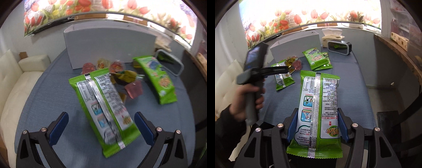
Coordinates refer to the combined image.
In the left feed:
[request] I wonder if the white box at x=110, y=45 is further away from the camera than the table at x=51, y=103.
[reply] yes
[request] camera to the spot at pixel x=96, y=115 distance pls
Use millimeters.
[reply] 109
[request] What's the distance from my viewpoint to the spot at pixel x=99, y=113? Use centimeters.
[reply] 11.1
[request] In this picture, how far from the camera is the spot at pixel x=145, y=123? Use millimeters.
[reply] 77
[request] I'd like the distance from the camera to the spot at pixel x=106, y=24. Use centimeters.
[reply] 28.1
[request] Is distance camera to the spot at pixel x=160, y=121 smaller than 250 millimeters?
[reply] yes
